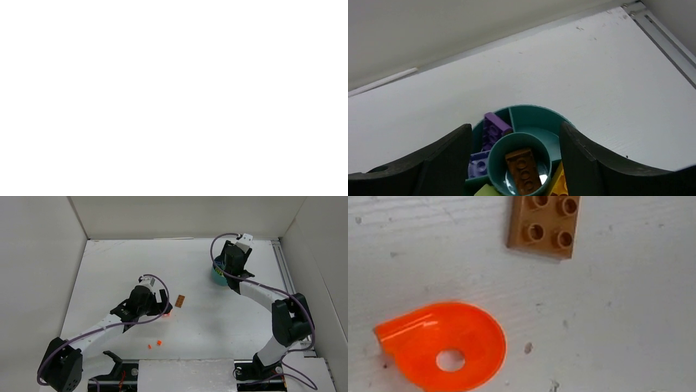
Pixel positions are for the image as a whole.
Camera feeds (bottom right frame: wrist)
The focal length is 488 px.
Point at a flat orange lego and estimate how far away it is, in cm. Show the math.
Location: (443, 347)
Endpoints: (397, 368), (500, 327)
Apparent size = sqrt((500 - 397)**2 + (368 - 327)**2) = 111 px
True size ~ 4.7 cm
Distance = focal length * true size / apparent size = 488 * 4.7 / 111 = 20.7 cm
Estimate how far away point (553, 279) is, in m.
0.25
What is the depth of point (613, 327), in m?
0.27
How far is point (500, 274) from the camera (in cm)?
23.3
